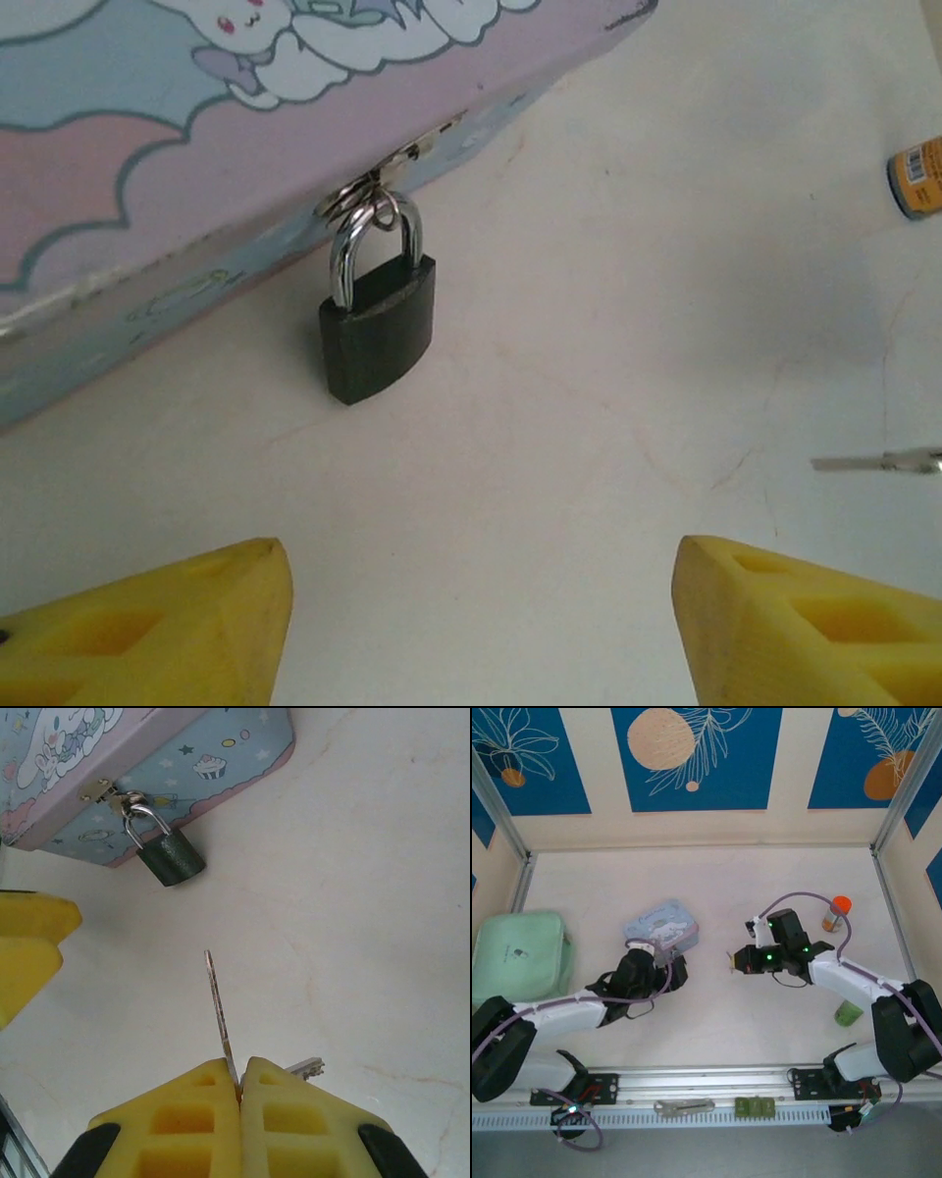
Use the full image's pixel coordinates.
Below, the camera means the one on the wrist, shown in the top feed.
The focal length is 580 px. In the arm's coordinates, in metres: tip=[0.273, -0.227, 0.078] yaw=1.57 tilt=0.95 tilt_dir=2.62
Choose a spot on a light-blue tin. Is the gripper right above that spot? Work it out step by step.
Light-blue tin: pixel (146, 131)
Spot straight below the gripper: (343, 555)
Gap right in the image ~ -0.057 m
Gap up in the image ~ 0.047 m
Image right, in the arm's axes = (cos(yaw), sin(yaw)) = (cos(1.57), sin(1.57)) = (0.001, 1.000)
Image up, in the arm's axes = (-sin(yaw), cos(yaw)) = (-1.000, 0.001)
Move = gap right * image right + gap up * image up = -0.057 * (0.001, 1.000) + 0.047 * (-1.000, 0.001) = (-0.047, -0.057) m
New position = tip + move = (0.273, -0.227) + (-0.047, -0.057) = (0.226, -0.284) m
Length of the move = sqrt((-0.047)**2 + (-0.057)**2) = 0.074 m
Lined up (within 0.02 m)? 0.074 >= 0.02, so no
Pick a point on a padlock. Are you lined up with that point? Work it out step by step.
Padlock: pixel (379, 326)
Spot straight below the gripper: (343, 555)
Gap right in the image ~ -0.006 m, ignoring height (the point only appears right of the landing spot because of the viewpoint)
Gap up in the image ~ 0.049 m
Image right, in the arm's axes = (cos(yaw), sin(yaw)) = (cos(1.57), sin(1.57)) = (0.001, 1.000)
Image up, in the arm's axes = (-sin(yaw), cos(yaw)) = (-1.000, 0.001)
Move = gap right * image right + gap up * image up = -0.006 * (0.001, 1.000) + 0.049 * (-1.000, 0.001) = (-0.049, -0.006) m
New position = tip + move = (0.273, -0.227) + (-0.049, -0.006) = (0.224, -0.233) m
Length of the move = sqrt((-0.049)**2 + (-0.006)**2) = 0.049 m
Lined up (within 0.02 m)? 0.049 >= 0.02, so no
